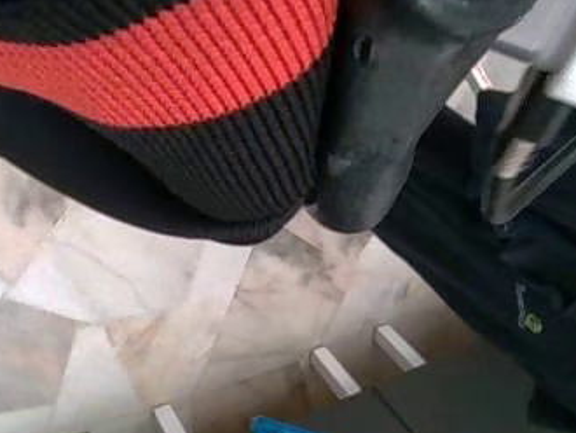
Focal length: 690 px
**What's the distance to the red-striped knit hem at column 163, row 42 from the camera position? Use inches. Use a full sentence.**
The red-striped knit hem at column 163, row 42 appears at a camera distance of 3 in.

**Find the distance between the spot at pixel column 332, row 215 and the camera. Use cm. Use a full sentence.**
The distance between the lens and the spot at pixel column 332, row 215 is 10 cm.

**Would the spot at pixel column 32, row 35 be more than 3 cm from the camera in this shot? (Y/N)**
Y

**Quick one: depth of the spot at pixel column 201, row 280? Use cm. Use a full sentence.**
The spot at pixel column 201, row 280 lies at roughly 126 cm from the camera.

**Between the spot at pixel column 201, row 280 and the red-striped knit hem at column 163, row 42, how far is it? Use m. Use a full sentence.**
The 3D distance between the red-striped knit hem at column 163, row 42 and the spot at pixel column 201, row 280 comes to 1.21 m.

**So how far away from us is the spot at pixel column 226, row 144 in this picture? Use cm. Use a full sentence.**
Looking through the camera, the spot at pixel column 226, row 144 is about 7 cm away.

